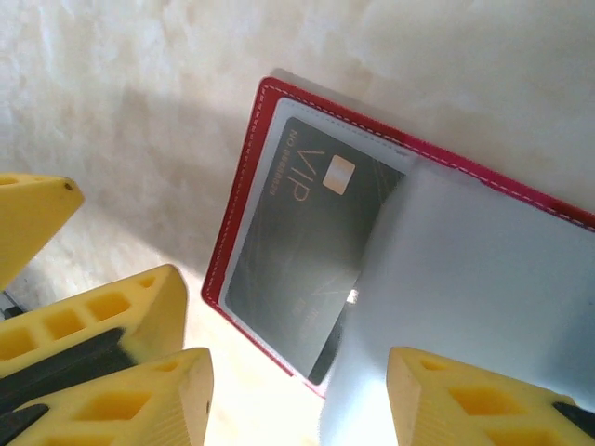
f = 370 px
For the spot at pixel column 152, row 153 and the spot at pixel column 397, row 245, whose distance to the camera is larger?
Answer: The spot at pixel column 152, row 153 sits farther back.
What's the 3D distance the spot at pixel column 426, row 136 to the spot at pixel column 303, row 407? Round it.
Answer: Looks like 12cm.
What is the depth value of the spot at pixel column 100, row 360? Round it.
Answer: Approximately 9cm.
Need depth of the spot at pixel column 278, row 343 from the camera. Round it.
Answer: Approximately 15cm.
Give an estimate of the distance between the spot at pixel column 397, row 245 and the spot at pixel column 100, row 360. Round it.
Answer: They're about 9cm apart.
The spot at pixel column 303, row 407 — depth? Round it.
Answer: Roughly 16cm.
